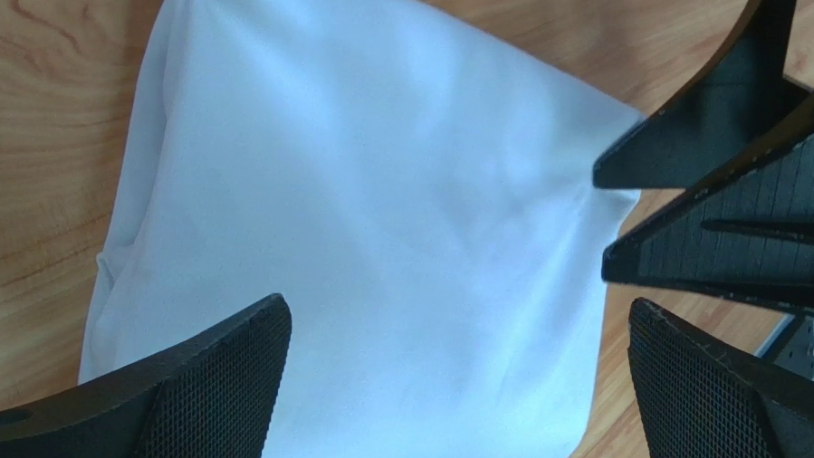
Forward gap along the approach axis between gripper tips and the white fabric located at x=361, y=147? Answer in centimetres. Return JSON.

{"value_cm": 7.9}

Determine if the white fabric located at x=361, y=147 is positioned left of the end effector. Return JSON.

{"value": true}

